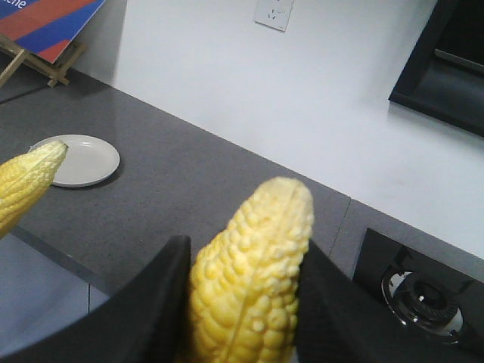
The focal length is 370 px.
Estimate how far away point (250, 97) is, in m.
1.06
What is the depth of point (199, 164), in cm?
101.6
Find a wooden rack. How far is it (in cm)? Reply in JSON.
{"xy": [56, 71], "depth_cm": 113.1}
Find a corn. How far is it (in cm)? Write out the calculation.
Location: (243, 305)
Opposite edges: (195, 263), (297, 279)
Size in the image = √((297 - 195)² + (279 - 263)²) = 103 px
Actual size ≈ 2.9 cm
Depth = focal length · actual size / size in the image = 370 · 2.9 / 103 = 10.4 cm
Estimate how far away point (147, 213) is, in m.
0.82
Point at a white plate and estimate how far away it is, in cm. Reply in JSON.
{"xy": [91, 160], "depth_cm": 91.0}
